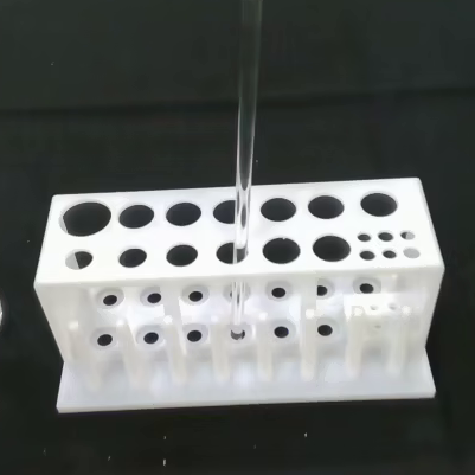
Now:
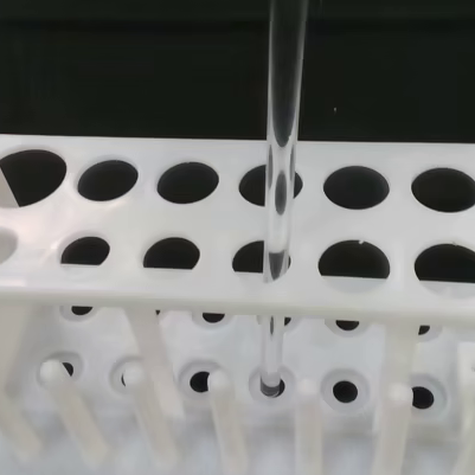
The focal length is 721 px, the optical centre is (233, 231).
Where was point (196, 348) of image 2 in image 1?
[189, 316]
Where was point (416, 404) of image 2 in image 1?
[322, 333]
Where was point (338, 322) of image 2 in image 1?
[273, 292]
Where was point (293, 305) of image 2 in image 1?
[252, 273]
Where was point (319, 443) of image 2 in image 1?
[270, 353]
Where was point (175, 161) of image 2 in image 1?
[174, 202]
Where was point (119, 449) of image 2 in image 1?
[150, 378]
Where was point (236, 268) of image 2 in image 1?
[218, 258]
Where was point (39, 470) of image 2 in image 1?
[104, 395]
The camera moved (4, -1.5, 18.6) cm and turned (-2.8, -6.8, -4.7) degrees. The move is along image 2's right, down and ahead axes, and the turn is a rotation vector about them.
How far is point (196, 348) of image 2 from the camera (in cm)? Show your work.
In image 1: (189, 316)
Lens distortion: small
Corrected for the turn = (189, 316) rotated by (2.8, 6.8, 4.7) degrees = (269, 280)
Shift in x = 269 − 196 = 73 px
Pixels from centre = 269 − 233 = 36 px
Depth = (focal length × move right − pixels from centre × move ahead) / shift = (721 × 4 − 36 × 18.6) / 73 = (2884 − 669.6) / 73 = 2214.4 / 73 = 30.3 cm
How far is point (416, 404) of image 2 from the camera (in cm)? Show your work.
In image 1: (322, 333)
Lens distortion: small
Corrected for the turn = (322, 333) rotated by (2.8, 6.8, 4.7) degrees = (402, 310)
Shift in y = 310 − 404 = -94 px
Pixels from centre = 310 − 231 = 79 px
Depth = (focal length × move down − pixels from centre × move ahead) / shift = (721 × (-1.5) − 79 × 18.6) / (-94) = (-1081.5 − 1469.4) / (-94) = -2550.9 / (-94) = 27.1 cm
